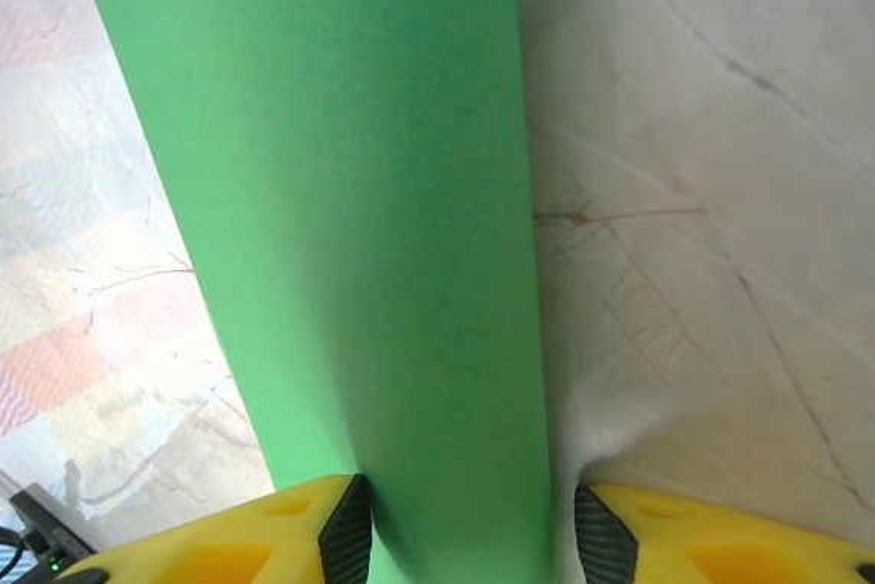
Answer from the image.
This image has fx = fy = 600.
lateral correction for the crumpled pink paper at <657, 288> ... not in frame
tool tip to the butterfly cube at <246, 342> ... not found
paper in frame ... yes
